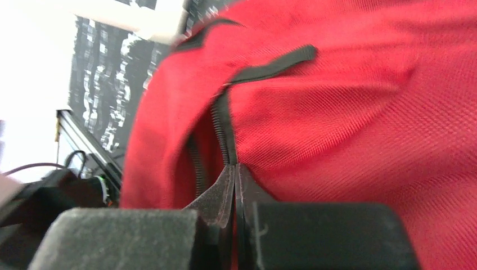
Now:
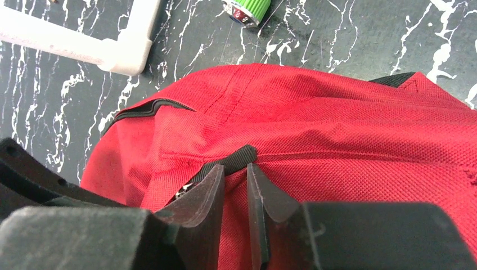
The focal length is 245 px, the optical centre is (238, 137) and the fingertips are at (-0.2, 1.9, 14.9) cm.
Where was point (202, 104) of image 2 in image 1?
[254, 20]
